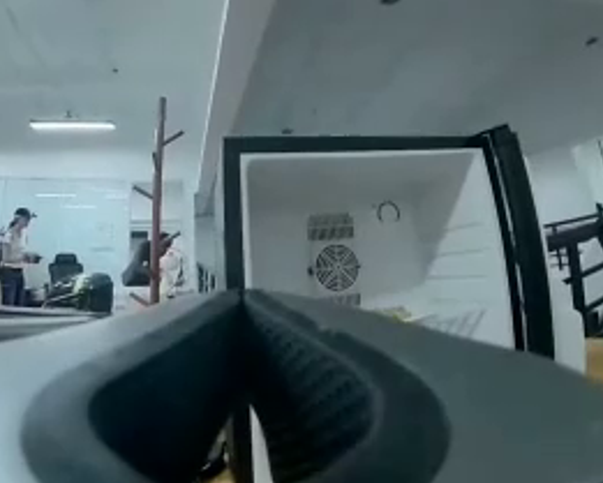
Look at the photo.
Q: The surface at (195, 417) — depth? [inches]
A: The depth is 3.7 in.
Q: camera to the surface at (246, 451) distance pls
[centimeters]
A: The surface at (246, 451) sits about 38.6 cm away.
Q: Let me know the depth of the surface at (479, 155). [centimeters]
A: The camera is 51.1 cm from the surface at (479, 155).
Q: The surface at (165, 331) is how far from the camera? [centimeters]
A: The depth is 8.6 cm.
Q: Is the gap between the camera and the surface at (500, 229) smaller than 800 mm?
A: Yes.
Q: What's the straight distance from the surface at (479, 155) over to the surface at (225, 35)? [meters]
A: Around 1.445 m, point to point.
